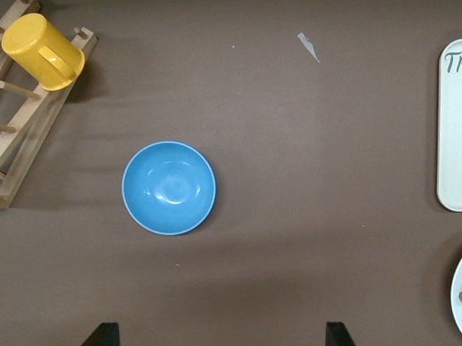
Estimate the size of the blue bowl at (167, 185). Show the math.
Physical span ≈ 13.5 cm
Opposite edges: (168, 141), (168, 234)
Span in pixels = 234 − 141 = 93 px
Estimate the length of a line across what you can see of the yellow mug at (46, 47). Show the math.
Physical span ≈ 6.4 cm
Opposite edges: (26, 69), (60, 33)
Span in pixels = √((60 − 26)² + (69 − 33)²) = 50 px
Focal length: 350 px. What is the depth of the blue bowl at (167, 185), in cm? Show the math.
Distance from the camera = focal length × physical span / span in pixels = 350 × 13.5 / 93 = 50.8 cm
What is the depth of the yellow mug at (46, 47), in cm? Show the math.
Distance from the camera = focal length × physical span / span in pixels = 350 × 6.4 / 50 = 44.8 cm
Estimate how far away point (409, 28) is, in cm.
53.5
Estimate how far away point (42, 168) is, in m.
0.545
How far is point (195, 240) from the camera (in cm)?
55.3
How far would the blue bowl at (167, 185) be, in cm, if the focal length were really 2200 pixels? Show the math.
Distance from the camera = focal length × physical span / span in pixels = 2200 × 13.5 / 93 = 319.4 cm
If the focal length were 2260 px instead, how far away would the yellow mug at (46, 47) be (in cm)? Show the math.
Distance from the camera = focal length × physical span / span in pixels = 2260 × 6.4 / 50 = 289.3 cm
